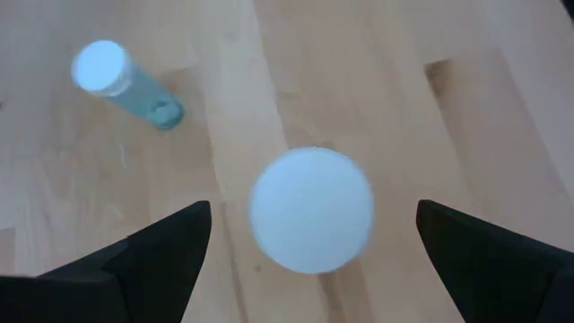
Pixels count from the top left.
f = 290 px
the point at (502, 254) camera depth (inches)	2.7
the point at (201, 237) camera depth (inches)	3.8
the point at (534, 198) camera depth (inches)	6.0
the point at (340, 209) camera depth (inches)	4.0
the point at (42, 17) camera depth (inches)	8.9
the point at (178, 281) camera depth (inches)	3.3
